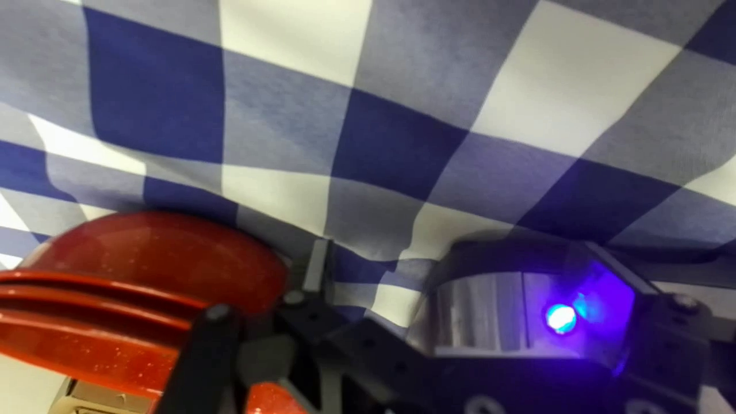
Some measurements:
* **closer to viewer pixel [702, 210] vs pixel [539, 65]:** Pixel [539, 65]
* **pixel [93, 76] distance from viewpoint:** 14.1 cm
* **depth to pixel [419, 115]:** 13.8 cm
* **depth to pixel [149, 55]:** 13.2 cm
* **viewer distance to pixel [147, 92]:** 14.4 cm
